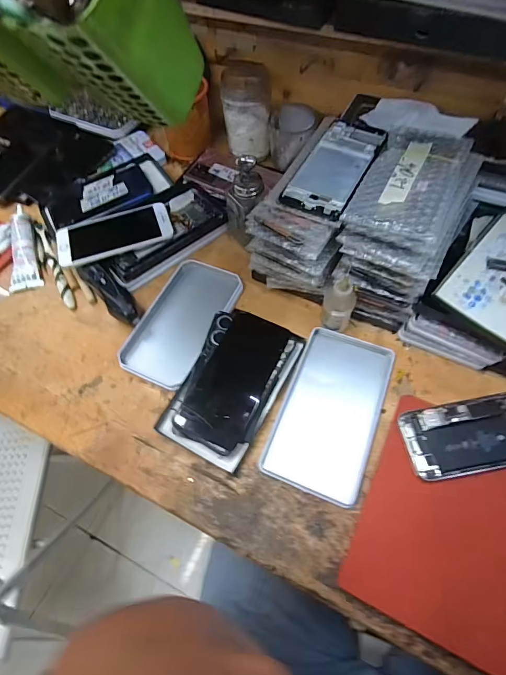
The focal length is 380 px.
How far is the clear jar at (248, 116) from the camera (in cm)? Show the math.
Opposite edges: (243, 61), (243, 156)
True size ≈ 15.0 cm
Size in pixels = 156 - 61 = 95 px
Depth = focal length * true size / size in pixels = 380 * 15.0 / 95 = 60.0 cm
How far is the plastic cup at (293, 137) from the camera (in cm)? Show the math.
Opposite edges: (315, 111), (274, 167)
True size ≈ 10.6 cm
Size in pixels = sqrt((315 - 274)^2 + (167 - 111)^2) = 69 px
Depth = focal length * true size / size in pixels = 380 * 10.6 / 69 = 58.4 cm
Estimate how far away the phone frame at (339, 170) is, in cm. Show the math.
Opposite edges: (356, 127), (305, 212)
True size ≈ 11.2 cm
Size in pixels = sqrt((356 - 305)^2 + (212 - 127)^2) = 99 px
Depth = focal length * true size / size in pixels = 380 * 11.2 / 99 = 43.0 cm
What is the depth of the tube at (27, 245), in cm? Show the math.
Opposite edges: (20, 205), (18, 292)
True size ≈ 12.7 cm
Size in pixels = sqrt((20 - 18)^2 + (292 - 205)^2) = 87 px
Depth = focal length * true size / size in pixels = 380 * 12.7 / 87 = 55.5 cm
